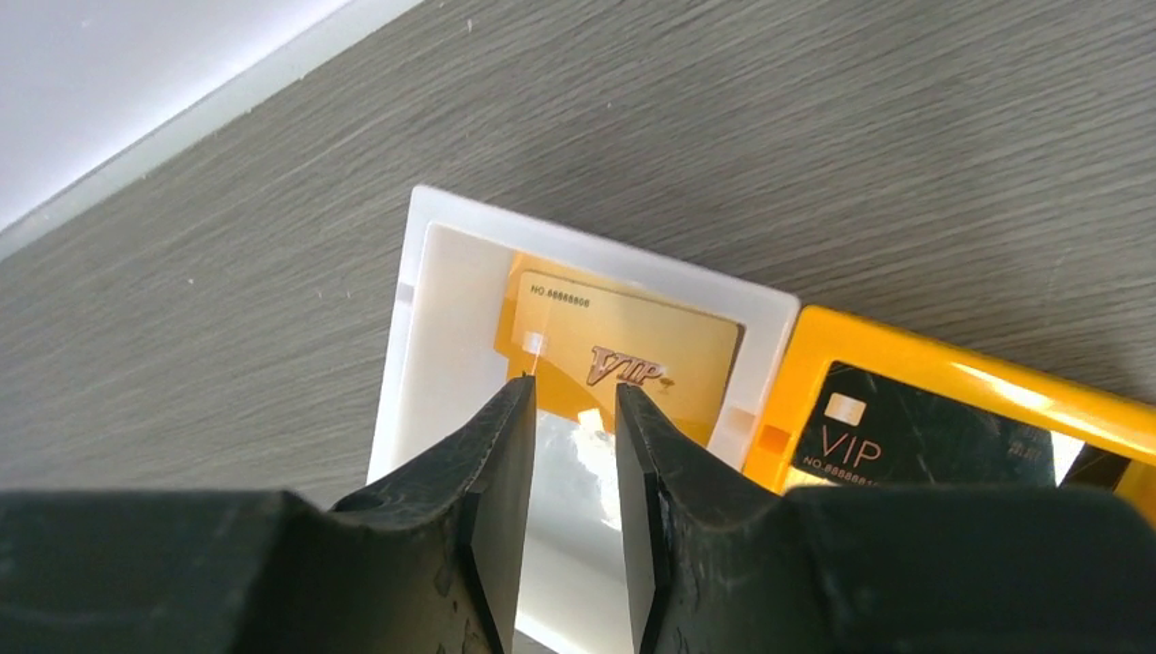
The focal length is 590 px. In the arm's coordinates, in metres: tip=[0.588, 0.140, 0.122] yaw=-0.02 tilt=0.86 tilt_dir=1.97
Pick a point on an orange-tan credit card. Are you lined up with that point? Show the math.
Orange-tan credit card: at (592, 337)
Spot straight below the gripper: (661, 354)
Error right in the picture ≈ -0.027 m
Error up in the picture ≈ 0.004 m
Picture right, in the arm's axes = (cos(yaw), sin(yaw)) = (cos(-0.02), sin(-0.02)) = (1.000, -0.020)
Picture up, in the arm's axes = (-sin(yaw), cos(yaw)) = (0.020, 1.000)
Move = error right · picture right + error up · picture up = -0.027 · (1.000, -0.020) + 0.004 · (0.020, 1.000) = (-0.027, 0.005) m
Goal = tip + move = (0.588, 0.140) + (-0.027, 0.005) = (0.561, 0.145) m
Length of the move = √((-0.027)² + 0.005²) = 0.027 m
Lined up (within 0.02 m)? 0.027 ≥ 0.02, so no
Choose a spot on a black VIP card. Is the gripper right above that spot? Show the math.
Black VIP card: at (889, 435)
Spot straight below the gripper: (661, 354)
Error right in the picture ≈ 0.076 m
Error up in the picture ≈ -0.023 m
Picture right, in the arm's axes = (cos(yaw), sin(yaw)) = (cos(-0.02), sin(-0.02)) = (1.000, -0.020)
Picture up, in the arm's axes = (-sin(yaw), cos(yaw)) = (0.020, 1.000)
Move = error right · picture right + error up · picture up = 0.076 · (1.000, -0.020) + (-0.023) · (0.020, 1.000) = (0.076, -0.025) m
Goal = tip + move = (0.588, 0.140) + (0.076, -0.025) = (0.664, 0.115) m
Length of the move = √(0.076² + (-0.025)²) = 0.080 m
Lined up (within 0.02 m)? 0.080 ≥ 0.02, so no
